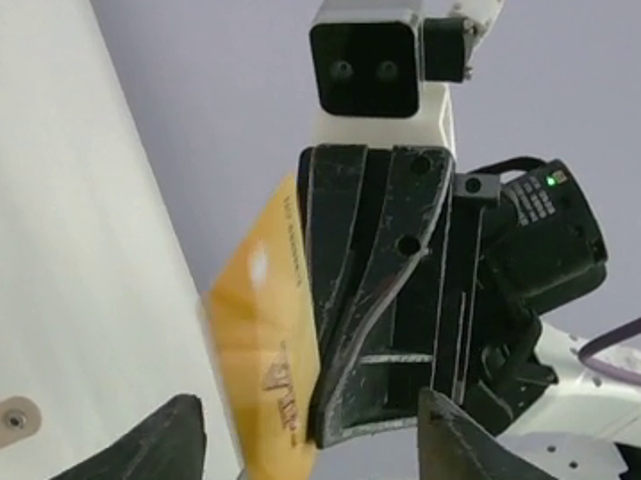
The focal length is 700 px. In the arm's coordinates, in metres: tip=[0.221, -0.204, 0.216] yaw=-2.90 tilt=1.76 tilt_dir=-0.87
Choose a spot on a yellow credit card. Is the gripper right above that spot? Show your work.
Yellow credit card: pixel (261, 309)
Where the gripper would land: (267, 425)
Offset right in the image: about -0.024 m
Offset up in the image: about 0.002 m
Image right, in the arm's axes = (cos(yaw), sin(yaw)) = (cos(-2.90), sin(-2.90)) = (-0.971, -0.239)
Image up, in the arm's axes = (-sin(yaw), cos(yaw)) = (0.239, -0.971)
Move = offset right * image right + offset up * image up = -0.024 * (-0.971, -0.239) + 0.002 * (0.239, -0.971) = (0.024, 0.004) m
New position = tip + move = (0.221, -0.204) + (0.024, 0.004) = (0.245, -0.200) m
Length of the move = sqrt(0.024^2 + 0.004^2) = 0.024 m
Lined up (within 0.02 m)? 0.024 >= 0.02, so no
